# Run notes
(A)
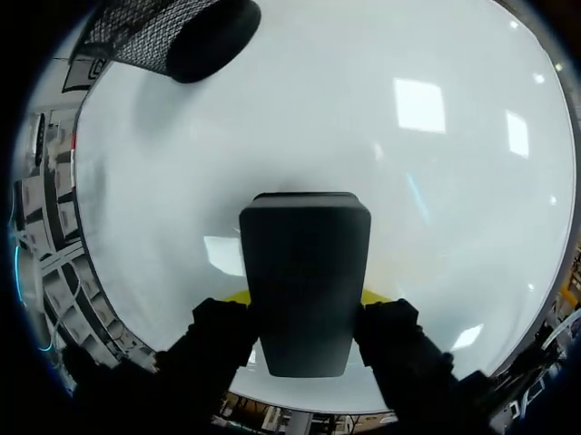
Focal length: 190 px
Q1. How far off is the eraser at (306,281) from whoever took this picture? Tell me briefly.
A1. 7.8 cm, roughly.

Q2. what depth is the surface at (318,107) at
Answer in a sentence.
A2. The camera is 8.5 cm from the surface at (318,107).

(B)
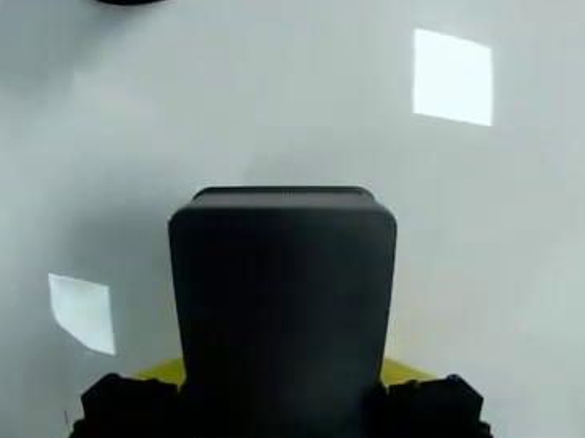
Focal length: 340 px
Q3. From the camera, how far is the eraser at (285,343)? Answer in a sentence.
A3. It's 7.8 cm away.

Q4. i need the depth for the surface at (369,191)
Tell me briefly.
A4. Roughly 10.4 cm from the viewpoint.

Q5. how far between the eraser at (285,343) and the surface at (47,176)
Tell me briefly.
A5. Somewhere around 10.7 cm.

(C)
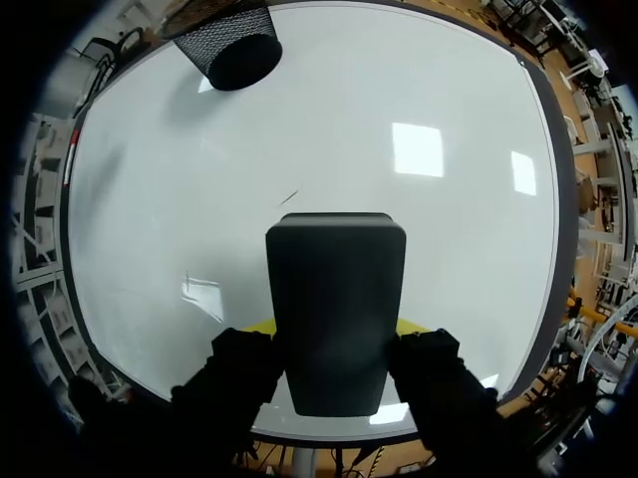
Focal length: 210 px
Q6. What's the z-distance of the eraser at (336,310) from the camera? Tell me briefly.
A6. Depth: 8.0 cm.

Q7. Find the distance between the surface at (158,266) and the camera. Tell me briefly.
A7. Somewhere near 16.5 cm.

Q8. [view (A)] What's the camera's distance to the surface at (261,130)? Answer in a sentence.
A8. The camera is 9.4 cm from the surface at (261,130).

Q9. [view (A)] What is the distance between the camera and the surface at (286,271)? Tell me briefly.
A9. Somewhere near 7.7 cm.

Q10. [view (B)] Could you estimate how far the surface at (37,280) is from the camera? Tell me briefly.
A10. Maybe 11.1 cm.

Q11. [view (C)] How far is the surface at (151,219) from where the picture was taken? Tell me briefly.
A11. Roughly 16.1 cm.

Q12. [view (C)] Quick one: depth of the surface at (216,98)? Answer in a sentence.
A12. The surface at (216,98) sits about 14.9 cm away.

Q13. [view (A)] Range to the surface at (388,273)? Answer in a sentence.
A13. It's about 10.1 cm away.

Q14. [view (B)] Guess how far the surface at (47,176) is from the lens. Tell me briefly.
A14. Roughly 10.5 cm.

